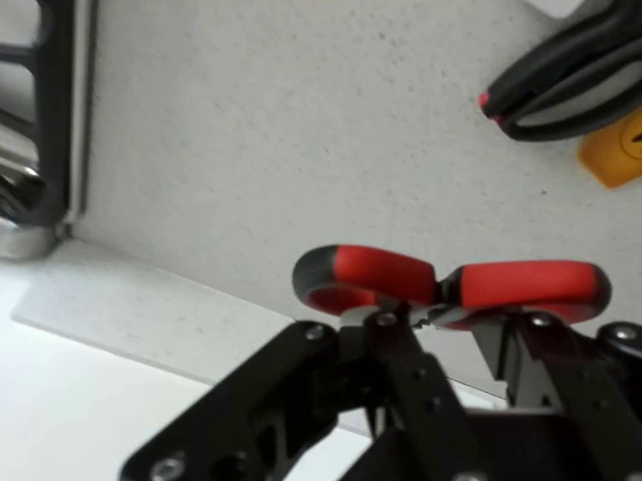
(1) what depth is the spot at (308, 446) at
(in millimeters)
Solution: 115mm
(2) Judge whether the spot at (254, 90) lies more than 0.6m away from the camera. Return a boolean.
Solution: false
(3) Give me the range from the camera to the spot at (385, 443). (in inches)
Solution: 3.4in
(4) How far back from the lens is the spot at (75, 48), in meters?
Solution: 0.323m
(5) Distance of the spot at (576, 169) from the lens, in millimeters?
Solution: 356mm
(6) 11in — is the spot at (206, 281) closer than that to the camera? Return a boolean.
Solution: false
